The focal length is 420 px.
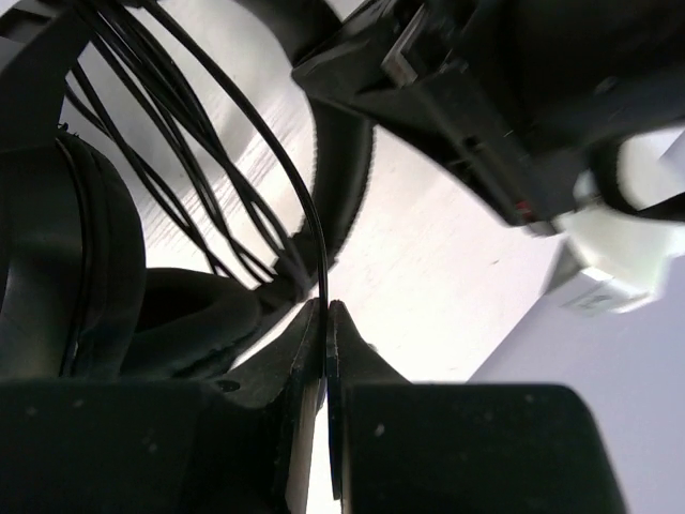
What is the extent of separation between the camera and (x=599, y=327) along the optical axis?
0.563 meters

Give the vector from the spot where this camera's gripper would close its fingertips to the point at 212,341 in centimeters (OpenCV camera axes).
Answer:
(-4.5, 1.4, 1.4)

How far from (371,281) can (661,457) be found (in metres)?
0.405

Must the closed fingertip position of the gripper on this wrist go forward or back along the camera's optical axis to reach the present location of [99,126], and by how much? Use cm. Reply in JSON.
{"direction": "forward", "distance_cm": 6.3}

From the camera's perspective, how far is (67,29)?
0.402 feet

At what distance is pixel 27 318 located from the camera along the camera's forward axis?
0.393ft

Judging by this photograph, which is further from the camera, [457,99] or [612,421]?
[612,421]

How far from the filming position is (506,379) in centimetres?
61.1

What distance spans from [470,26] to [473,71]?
0.036 feet

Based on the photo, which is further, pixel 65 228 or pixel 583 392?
pixel 583 392

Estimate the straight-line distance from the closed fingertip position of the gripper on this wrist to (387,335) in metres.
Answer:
0.315

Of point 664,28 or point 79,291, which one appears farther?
point 79,291

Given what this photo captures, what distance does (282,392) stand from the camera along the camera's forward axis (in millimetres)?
70

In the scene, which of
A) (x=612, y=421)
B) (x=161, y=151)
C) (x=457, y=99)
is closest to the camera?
(x=457, y=99)

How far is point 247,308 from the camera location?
18.0 centimetres

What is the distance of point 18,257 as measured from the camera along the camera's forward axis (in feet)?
0.380

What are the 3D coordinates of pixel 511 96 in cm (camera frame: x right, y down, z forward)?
(4.8, -4.8, 11.9)

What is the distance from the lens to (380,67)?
0.147 m

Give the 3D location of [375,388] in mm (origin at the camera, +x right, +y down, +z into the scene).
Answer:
(3, 10, 33)

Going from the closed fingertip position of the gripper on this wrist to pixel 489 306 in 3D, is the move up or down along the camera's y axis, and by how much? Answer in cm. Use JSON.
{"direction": "down", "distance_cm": 4.0}

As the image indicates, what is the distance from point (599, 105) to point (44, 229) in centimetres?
15.6

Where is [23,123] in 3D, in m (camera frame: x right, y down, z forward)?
(-0.089, -0.039, 0.115)

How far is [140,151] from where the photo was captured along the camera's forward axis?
231mm

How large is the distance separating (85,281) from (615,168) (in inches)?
7.17

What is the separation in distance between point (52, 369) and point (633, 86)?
0.177 m

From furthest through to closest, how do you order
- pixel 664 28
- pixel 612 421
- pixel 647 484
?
1. pixel 612 421
2. pixel 647 484
3. pixel 664 28

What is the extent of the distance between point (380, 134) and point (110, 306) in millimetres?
238
